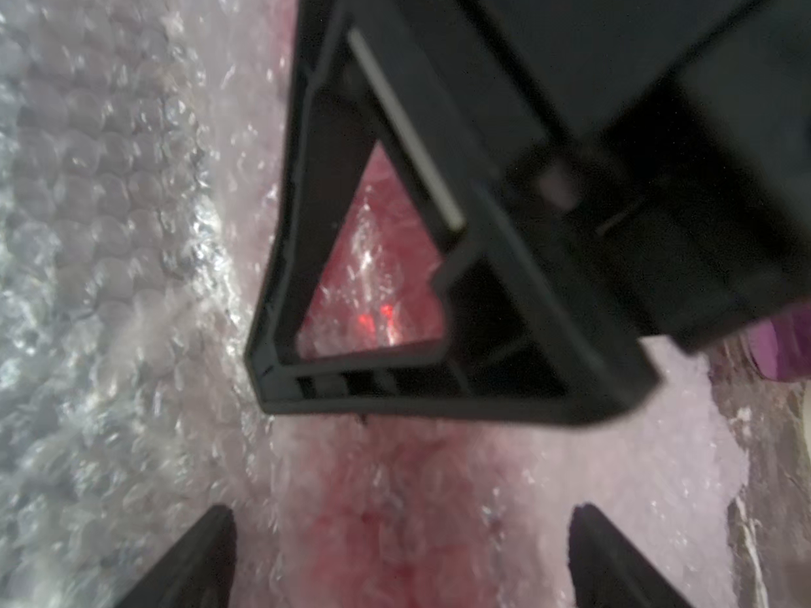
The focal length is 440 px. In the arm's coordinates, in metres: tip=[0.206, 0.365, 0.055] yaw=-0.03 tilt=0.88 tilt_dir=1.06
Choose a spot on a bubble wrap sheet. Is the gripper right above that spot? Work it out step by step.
Bubble wrap sheet: pixel (31, 47)
Going straight down, the gripper lands at: (327, 498)
Gap right in the picture ≈ -0.093 m
Gap up in the picture ≈ 0.111 m
Picture right, in the arm's axes = (cos(yaw), sin(yaw)) = (cos(-0.03), sin(-0.03)) = (1.000, -0.030)
Picture up, in the arm's axes = (-sin(yaw), cos(yaw)) = (0.030, 1.000)
Move = gap right × picture right + gap up × picture up = -0.093 × (1.000, -0.030) + 0.111 × (0.030, 1.000) = (-0.090, 0.114) m
New position = tip + move = (0.206, 0.365) + (-0.090, 0.114) = (0.116, 0.479) m
Length of the move = √((-0.090)² + 0.114²) = 0.145 m
Lined up (within 0.02 m)? 0.145 ≥ 0.02, so no
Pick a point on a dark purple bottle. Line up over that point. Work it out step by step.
Dark purple bottle: pixel (807, 344)
Going straight down, the gripper lands at: (327, 498)
Gap right in the picture ≈ 0.267 m
Gap up in the picture ≈ 0.061 m
Picture right, in the arm's axes = (cos(yaw), sin(yaw)) = (cos(-0.03), sin(-0.03)) = (1.000, -0.030)
Picture up, in the arm's axes = (-sin(yaw), cos(yaw)) = (0.030, 1.000)
Move = gap right × picture right + gap up × picture up = 0.267 × (1.000, -0.030) + 0.061 × (0.030, 1.000) = (0.269, 0.053) m
New position = tip + move = (0.206, 0.365) + (0.269, 0.053) = (0.475, 0.418) m
Length of the move = √(0.269² + 0.053²) = 0.274 m
Lined up before moving (within 0.02 m)? 0.274 ≥ 0.02, so no
